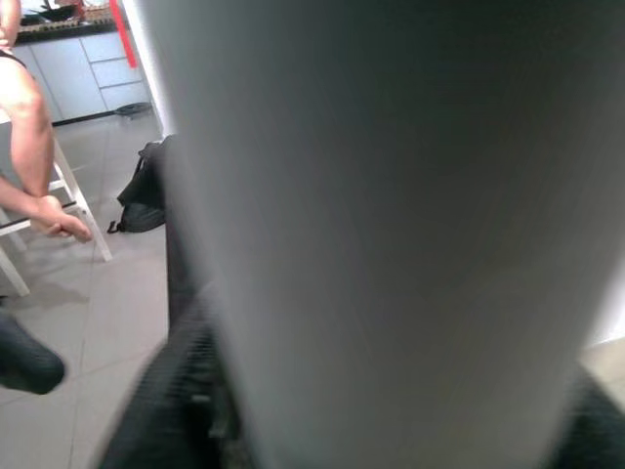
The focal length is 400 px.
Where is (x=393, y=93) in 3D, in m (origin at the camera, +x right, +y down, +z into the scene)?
(0.009, -0.016, 0.046)

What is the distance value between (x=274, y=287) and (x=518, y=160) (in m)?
0.038

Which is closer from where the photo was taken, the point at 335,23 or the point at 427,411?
the point at 335,23

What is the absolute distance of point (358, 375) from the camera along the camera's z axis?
0.209 feet

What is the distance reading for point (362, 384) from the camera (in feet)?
0.212

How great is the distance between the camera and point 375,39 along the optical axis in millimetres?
45

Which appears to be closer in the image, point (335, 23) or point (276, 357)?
point (335, 23)

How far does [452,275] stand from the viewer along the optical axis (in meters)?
0.054

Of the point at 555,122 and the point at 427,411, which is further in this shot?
the point at 427,411

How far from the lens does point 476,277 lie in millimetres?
54

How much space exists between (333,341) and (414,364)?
13 millimetres

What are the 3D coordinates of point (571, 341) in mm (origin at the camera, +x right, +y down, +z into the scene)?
(42, 18, 63)

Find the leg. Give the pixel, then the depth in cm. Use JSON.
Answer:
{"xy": [392, 195], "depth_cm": 5.1}

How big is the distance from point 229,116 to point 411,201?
2.7 cm

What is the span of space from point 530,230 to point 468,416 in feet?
0.119

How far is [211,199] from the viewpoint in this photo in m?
0.062

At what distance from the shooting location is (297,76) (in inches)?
1.89

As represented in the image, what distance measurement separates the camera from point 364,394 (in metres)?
0.066
